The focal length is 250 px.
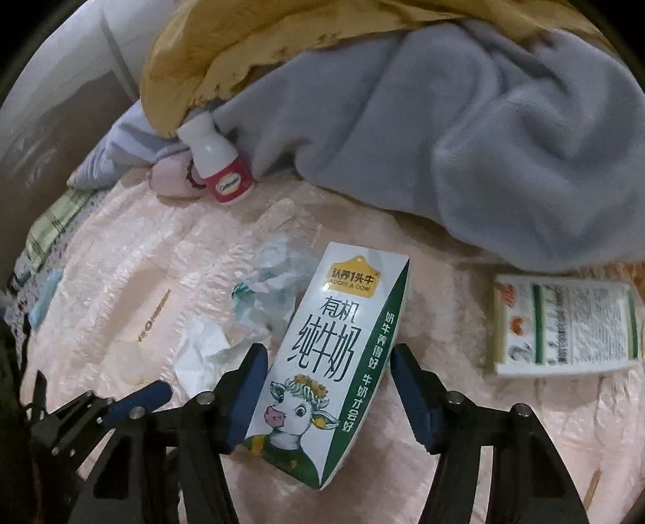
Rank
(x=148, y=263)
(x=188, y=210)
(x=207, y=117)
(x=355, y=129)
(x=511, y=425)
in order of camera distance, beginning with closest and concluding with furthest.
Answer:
(x=511, y=425), (x=355, y=129), (x=207, y=117), (x=148, y=263), (x=188, y=210)

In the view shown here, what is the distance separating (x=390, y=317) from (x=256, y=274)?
8.3 cm

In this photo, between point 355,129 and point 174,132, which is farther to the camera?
point 174,132

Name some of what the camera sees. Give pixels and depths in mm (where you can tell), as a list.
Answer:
- yellow quilt (242, 36)
- grey blanket (464, 141): 73 mm

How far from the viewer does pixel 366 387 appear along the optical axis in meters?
0.097

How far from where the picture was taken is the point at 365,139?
0.129 meters

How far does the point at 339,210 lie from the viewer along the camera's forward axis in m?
0.182

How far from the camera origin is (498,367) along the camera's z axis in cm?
8.6

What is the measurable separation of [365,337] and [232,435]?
6.6cm

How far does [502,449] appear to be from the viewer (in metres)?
0.052

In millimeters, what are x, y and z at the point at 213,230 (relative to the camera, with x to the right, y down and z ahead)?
(-112, -56, 229)

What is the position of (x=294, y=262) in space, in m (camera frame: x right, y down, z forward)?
(-0.017, -0.014, 0.141)

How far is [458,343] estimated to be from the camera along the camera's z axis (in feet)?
0.392

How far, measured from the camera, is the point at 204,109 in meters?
0.186

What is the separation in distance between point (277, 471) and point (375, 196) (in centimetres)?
18.2

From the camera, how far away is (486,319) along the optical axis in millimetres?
119

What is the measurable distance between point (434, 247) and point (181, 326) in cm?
20.4

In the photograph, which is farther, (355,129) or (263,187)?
(263,187)
